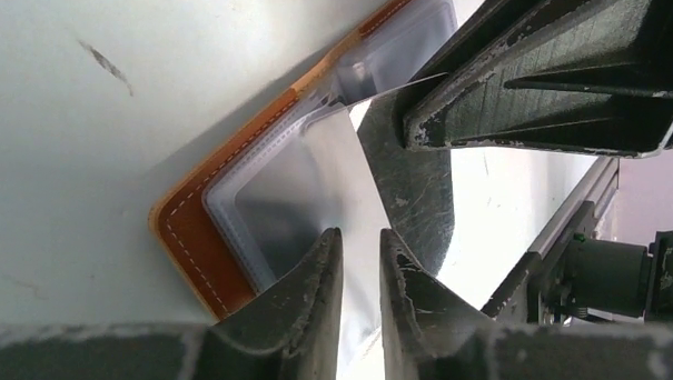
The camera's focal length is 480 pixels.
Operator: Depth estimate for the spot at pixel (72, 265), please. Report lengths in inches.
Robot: Around 4 inches.
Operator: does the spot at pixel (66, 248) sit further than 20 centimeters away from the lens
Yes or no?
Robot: no
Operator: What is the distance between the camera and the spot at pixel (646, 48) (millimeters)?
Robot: It's about 135 millimeters away.
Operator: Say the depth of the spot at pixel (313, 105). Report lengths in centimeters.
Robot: I'd say 15 centimeters.
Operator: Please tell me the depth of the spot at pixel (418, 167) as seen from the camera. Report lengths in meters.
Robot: Looks like 0.18 meters.
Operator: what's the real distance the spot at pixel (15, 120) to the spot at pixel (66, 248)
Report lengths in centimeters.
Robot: About 3 centimeters apart.
